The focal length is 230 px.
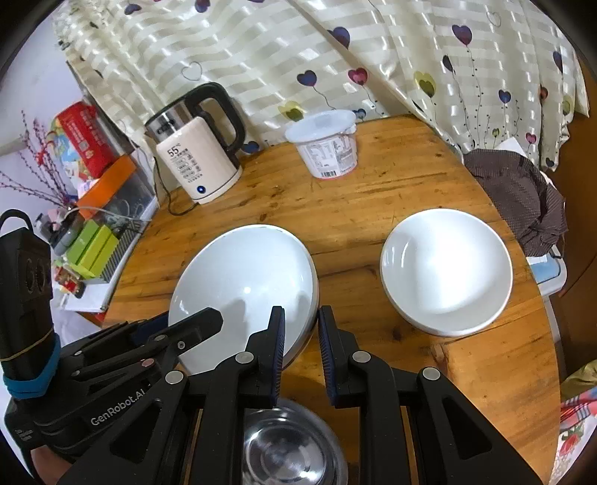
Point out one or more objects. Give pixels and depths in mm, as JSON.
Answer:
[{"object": "kettle", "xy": [198, 164], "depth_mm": 419}]

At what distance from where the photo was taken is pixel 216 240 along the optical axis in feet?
0.565

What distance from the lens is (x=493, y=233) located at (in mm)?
139

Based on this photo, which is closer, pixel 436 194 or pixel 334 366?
pixel 334 366

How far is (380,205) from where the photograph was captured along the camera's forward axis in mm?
289

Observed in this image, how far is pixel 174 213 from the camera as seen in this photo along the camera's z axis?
0.509 meters

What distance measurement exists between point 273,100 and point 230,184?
0.804 ft

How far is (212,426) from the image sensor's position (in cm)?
4.6

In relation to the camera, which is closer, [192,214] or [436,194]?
[436,194]

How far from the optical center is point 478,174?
1.501ft

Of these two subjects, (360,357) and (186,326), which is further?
(186,326)

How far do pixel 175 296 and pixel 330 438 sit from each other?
0.156 metres

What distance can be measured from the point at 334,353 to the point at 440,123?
0.644 metres

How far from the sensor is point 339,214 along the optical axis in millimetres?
305

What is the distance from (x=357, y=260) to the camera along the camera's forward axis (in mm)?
252

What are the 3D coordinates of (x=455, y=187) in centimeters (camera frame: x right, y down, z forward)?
(21.9, -9.2, 25.7)

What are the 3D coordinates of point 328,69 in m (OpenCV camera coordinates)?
(0.072, -0.440, 0.416)

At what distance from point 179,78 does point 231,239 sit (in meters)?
0.493
